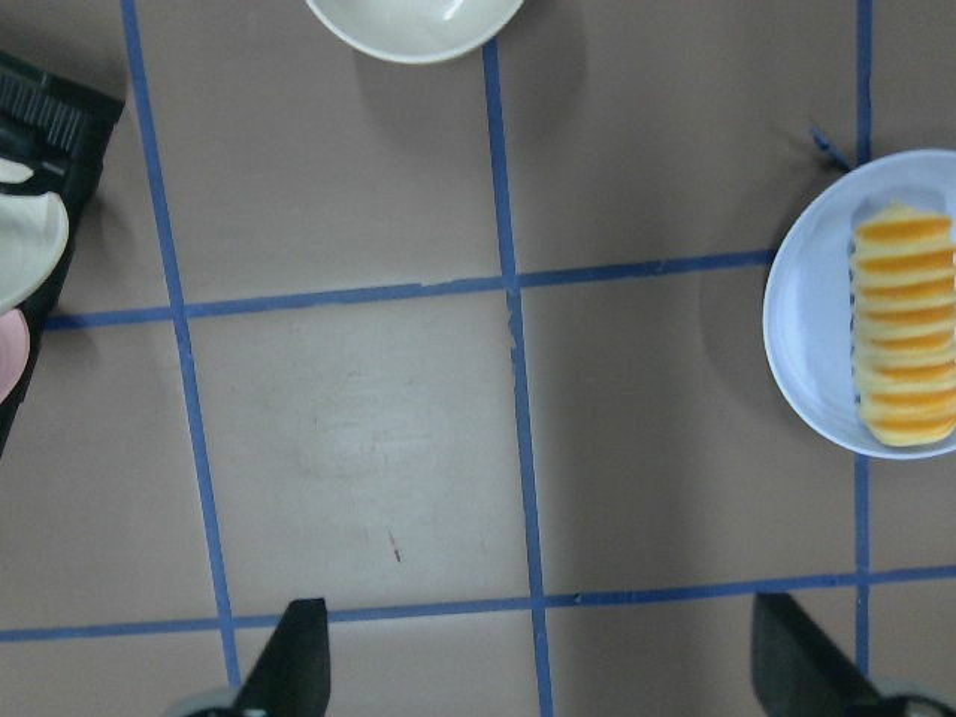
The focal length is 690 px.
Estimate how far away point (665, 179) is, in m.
0.471
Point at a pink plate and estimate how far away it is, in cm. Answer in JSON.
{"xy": [15, 335], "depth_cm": 46.6}
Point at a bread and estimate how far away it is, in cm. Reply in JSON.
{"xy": [901, 262], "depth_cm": 43.7}
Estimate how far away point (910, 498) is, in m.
0.503
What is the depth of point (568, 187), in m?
0.475
